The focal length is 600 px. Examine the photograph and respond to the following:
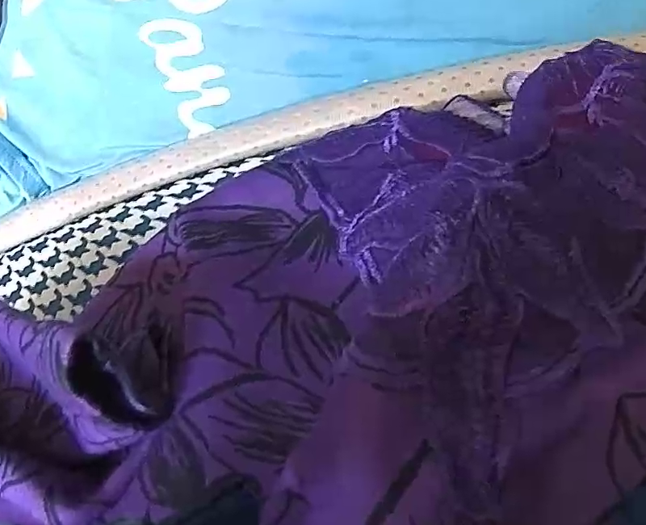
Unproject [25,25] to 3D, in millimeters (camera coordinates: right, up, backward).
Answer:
(-216, 169, -365)

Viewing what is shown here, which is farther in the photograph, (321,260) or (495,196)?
(321,260)

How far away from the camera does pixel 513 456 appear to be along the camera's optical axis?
0.489 ft

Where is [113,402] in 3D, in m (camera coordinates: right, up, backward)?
(-0.071, -0.044, -0.189)

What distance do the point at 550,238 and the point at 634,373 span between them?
4.9 cm

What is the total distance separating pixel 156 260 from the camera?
10.69 inches

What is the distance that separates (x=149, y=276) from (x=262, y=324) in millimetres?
74

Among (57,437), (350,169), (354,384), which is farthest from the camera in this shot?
(350,169)

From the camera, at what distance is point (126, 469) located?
0.20 m

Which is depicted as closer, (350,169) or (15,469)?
(15,469)

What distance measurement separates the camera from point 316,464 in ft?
0.52

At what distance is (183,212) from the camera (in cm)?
27.7

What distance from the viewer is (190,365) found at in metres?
0.21

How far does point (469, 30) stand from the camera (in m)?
0.33

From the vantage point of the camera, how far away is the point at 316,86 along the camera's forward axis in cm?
35.9

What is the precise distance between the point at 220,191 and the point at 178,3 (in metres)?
0.15

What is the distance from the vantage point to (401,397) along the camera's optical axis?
6.05 inches

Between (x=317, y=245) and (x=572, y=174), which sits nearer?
(x=572, y=174)

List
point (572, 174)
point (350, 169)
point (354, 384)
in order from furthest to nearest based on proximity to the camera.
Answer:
point (350, 169), point (572, 174), point (354, 384)

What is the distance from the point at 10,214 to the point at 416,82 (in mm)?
309

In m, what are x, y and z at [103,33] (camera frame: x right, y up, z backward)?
(-0.149, 0.151, -0.360)

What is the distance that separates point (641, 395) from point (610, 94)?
0.12 m

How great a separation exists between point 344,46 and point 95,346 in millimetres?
238
